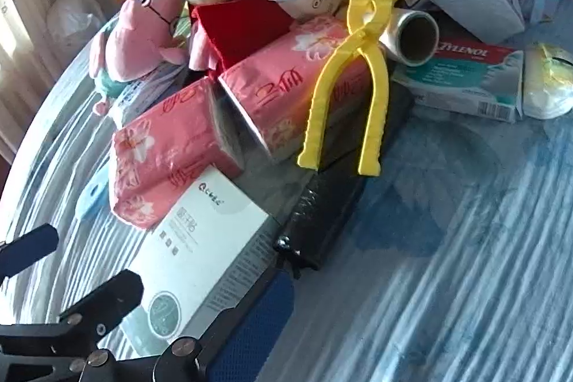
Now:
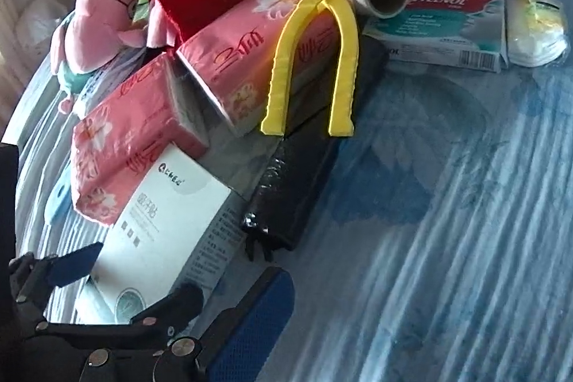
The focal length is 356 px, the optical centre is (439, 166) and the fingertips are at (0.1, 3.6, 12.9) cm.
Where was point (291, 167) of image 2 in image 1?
[324, 199]
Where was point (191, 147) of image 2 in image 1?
[229, 169]
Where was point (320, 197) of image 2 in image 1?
[346, 226]
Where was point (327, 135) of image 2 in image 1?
[357, 173]
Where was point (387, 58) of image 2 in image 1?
[413, 103]
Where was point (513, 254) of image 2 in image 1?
[512, 289]
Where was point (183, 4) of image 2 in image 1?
[226, 34]
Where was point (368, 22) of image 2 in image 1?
[397, 67]
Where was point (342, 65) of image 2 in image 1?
[373, 112]
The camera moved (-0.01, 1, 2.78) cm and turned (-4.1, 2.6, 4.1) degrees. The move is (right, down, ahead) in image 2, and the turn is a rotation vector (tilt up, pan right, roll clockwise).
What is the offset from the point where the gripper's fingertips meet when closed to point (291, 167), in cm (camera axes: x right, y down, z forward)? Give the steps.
In image 1: (324, 199)
Lens distortion: too large to triangulate
Depth ≈ 17.7 cm
Right of the camera ≈ -7.9 cm
Down from the camera ≈ 0.0 cm
From the fingertips = (right, down, depth) - fingertips = (-7.9, 0.0, 17.7) - (0.1, 3.6, 12.9) = (-8.0, -3.6, 4.8) cm
Between the fingers? no
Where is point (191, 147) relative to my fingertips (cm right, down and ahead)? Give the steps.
In image 1: (229, 169)
Lens distortion: too large to triangulate
Depth ≈ 19.5 cm
Right of the camera ≈ -16.6 cm
Down from the camera ≈ -1.3 cm
From the fingertips = (right, down, depth) - fingertips = (-16.6, -1.3, 19.5) - (0.1, 3.6, 12.9) = (-16.7, -4.9, 6.6) cm
Between the fingers? no
